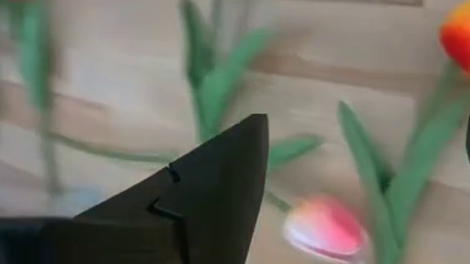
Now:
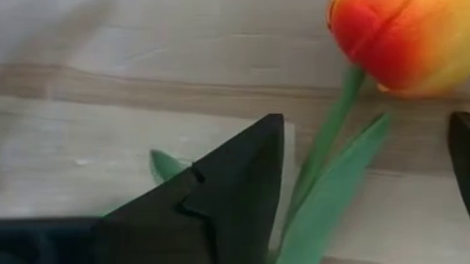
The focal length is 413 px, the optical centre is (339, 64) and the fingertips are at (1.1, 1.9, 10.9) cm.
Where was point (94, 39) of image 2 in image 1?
[310, 44]
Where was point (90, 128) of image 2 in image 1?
[303, 92]
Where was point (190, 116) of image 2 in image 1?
[359, 89]
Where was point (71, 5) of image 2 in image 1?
[300, 25]
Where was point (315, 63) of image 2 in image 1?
[430, 62]
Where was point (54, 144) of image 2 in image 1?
[281, 100]
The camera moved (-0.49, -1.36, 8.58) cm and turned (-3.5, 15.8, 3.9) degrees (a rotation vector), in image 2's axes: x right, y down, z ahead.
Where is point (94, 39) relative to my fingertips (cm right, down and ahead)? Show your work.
Same point in image 1: (310, 44)
Lens distortion: small
Without the rotation = (310, 44) rotated by (3.5, -15.8, -3.9) degrees = (187, 23)
Parallax in x = 187 - 94 = 93 px
Pixels from centre = 187 - 339 = -152 px
Depth = (focal length * move right - pixels from centre * move ahead) / parallax = (413 * (-0.49) - (-152) * 8.58) / 93 = (-202.37 - (-1304.16)) / 93 = 1101.79 / 93 = 11.8 cm
Right of the camera = (x - centre x) * depth / focal length = (94 - 339) * 11.8 / 413 = -7.0 cm
Down from the camera = (y - centre y) * depth / focal length = (39 - 64) * 11.8 / 413 = -0.7 cm
From the fingertips = (right, down, depth) - fingertips = (-7.0, -0.7, 11.8) - (1.1, 1.9, 10.9) = (-8.1, -2.6, 0.9) cm
If I closed now, would that point be between the fingertips? no
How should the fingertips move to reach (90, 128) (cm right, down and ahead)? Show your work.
Same point in image 1: (303, 92)
Lens distortion: small
Without the rotation = (303, 92) rotated by (3.5, -15.8, -3.9) degrees = (184, 74)
Parallax in x = 184 - 90 = 94 px
Pixels from centre = 184 - 339 = -155 px
Depth = (focal length * move right - pixels from centre * move ahead) / parallax = (413 * (-0.49) - (-155) * 8.58) / 94 = (-202.37 - (-1329.9)) / 94 = 1127.53 / 94 = 12.0 cm
Right of the camera = (x - centre x) * depth / focal length = (90 - 339) * 12.0 / 413 = -7.2 cm
Down from the camera = (y - centre y) * depth / focal length = (128 - 64) * 12.0 / 413 = 1.9 cm
From the fingertips = (right, down, depth) - fingertips = (-7.2, 1.9, 12.0) - (1.1, 1.9, 10.9) = (-8.3, 0.0, 1.1) cm
If I closed now, would that point be between the fingertips? no
